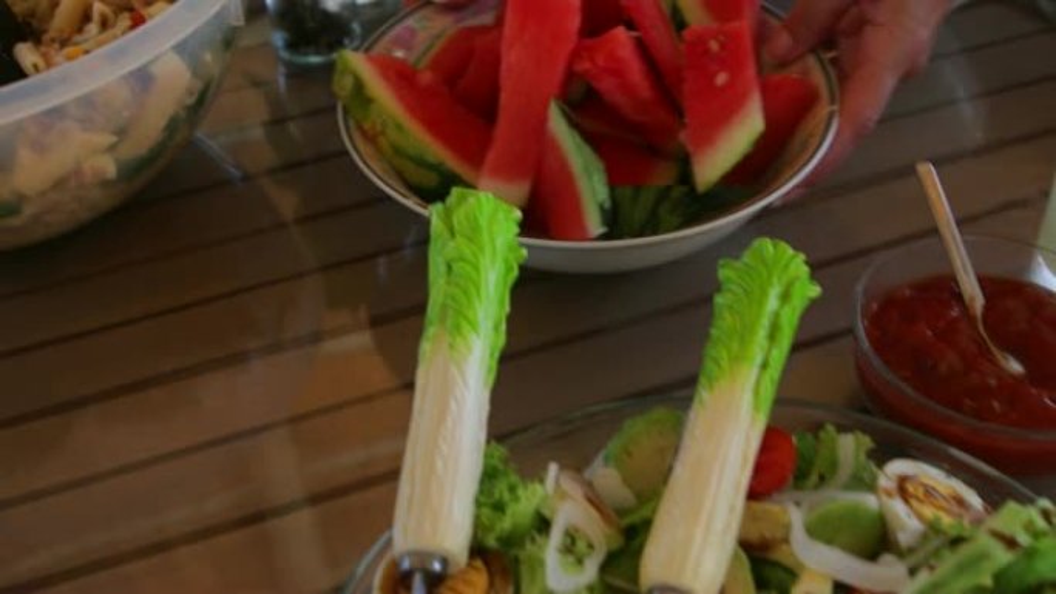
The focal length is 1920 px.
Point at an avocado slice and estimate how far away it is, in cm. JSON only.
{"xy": [848, 526], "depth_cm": 80.8}
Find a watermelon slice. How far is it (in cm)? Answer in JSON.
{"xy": [720, 99], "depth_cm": 98.9}
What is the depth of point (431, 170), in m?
1.02
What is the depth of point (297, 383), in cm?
99.1
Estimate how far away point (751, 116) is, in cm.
98.7
